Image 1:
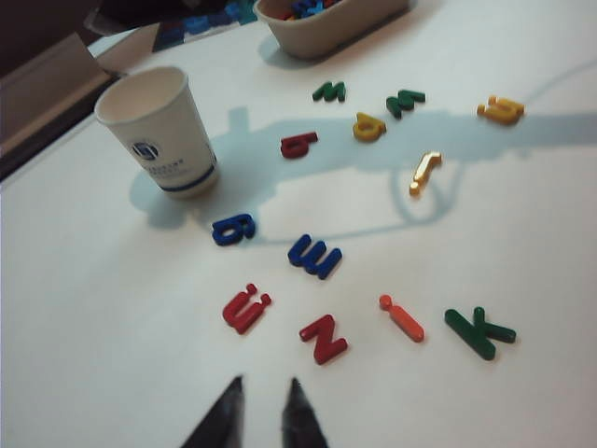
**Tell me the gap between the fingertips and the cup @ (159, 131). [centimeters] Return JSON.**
{"estimate_cm": 24.9}

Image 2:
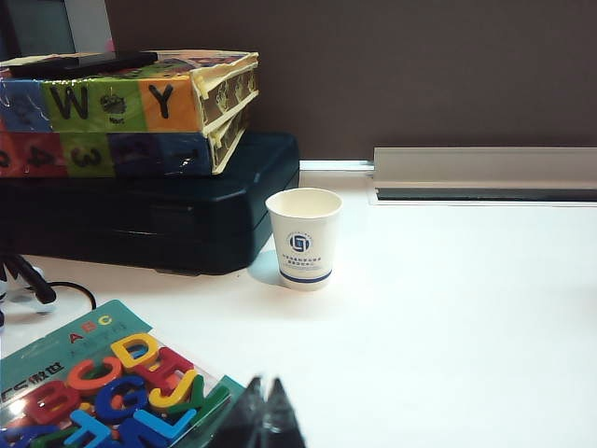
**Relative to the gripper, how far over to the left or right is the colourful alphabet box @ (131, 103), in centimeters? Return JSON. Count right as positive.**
{"right_cm": -16.3}

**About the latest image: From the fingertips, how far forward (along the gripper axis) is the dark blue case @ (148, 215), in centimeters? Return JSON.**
{"estimate_cm": 31.6}

